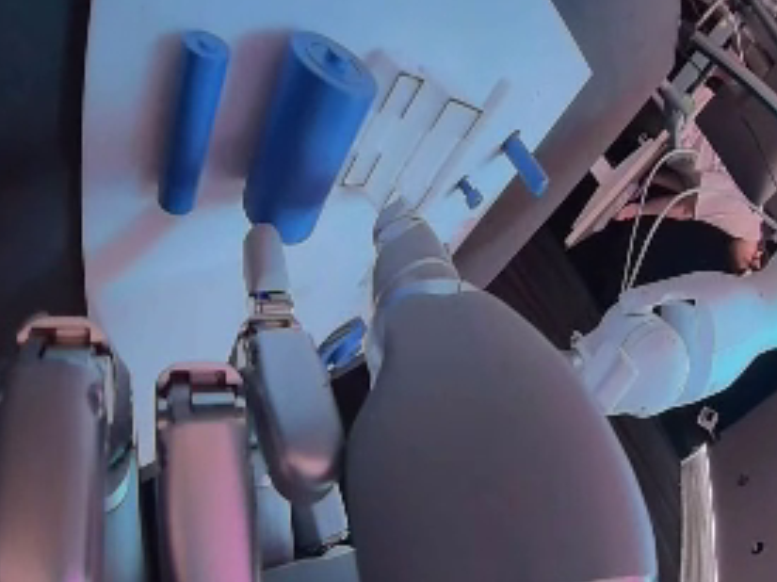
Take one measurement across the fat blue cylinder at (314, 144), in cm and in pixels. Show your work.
Real size ≈ 3.3 cm
Edges: (260, 119), (347, 160)
Size in the image = √((347 - 260)² + (160 - 119)²) = 96 px
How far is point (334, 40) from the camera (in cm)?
12.6
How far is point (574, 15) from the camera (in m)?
0.204
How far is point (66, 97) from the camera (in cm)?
8.3
